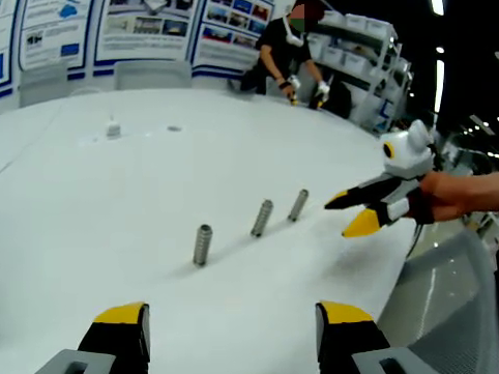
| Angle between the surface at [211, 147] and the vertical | 90 deg |
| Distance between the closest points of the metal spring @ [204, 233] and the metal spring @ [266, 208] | 0.083 m |
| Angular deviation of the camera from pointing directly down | 58 deg |
